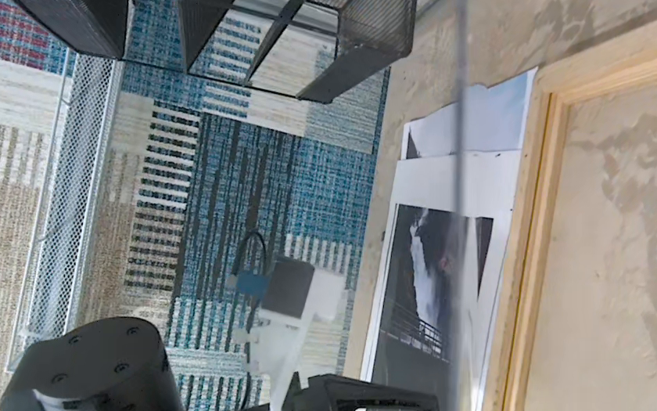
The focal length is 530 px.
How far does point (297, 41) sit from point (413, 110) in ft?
0.893

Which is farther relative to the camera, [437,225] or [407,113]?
[407,113]

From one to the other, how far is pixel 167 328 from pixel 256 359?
52.0 centimetres

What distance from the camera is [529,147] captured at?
33.6 cm

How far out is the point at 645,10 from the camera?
10.78 inches

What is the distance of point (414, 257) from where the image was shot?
0.552 metres

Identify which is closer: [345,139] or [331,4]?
[331,4]

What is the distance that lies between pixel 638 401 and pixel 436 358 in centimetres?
23.9

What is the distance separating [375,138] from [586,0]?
1.808 feet

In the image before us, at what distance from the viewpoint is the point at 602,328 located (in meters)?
0.261

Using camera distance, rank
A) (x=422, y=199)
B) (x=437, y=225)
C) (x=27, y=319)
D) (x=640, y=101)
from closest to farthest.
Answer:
(x=640, y=101) → (x=437, y=225) → (x=422, y=199) → (x=27, y=319)

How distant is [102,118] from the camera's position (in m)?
0.773

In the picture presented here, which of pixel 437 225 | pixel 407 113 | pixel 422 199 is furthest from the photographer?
pixel 407 113

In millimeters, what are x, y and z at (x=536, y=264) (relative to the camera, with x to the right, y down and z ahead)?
(139, 36, 328)

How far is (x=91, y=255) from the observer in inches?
30.82

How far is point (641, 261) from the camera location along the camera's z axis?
243 millimetres

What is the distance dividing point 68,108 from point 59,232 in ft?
0.484

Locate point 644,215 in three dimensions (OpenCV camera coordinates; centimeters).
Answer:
(16.4, 0.4, 24.7)

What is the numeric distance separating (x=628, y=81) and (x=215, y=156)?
2.120ft

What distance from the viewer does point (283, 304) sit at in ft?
1.092

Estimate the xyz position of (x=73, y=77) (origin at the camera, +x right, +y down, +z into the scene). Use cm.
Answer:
(-30.8, -14.8, 77.1)

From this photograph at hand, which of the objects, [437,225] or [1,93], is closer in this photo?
[437,225]

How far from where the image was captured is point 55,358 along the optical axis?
0.979 ft
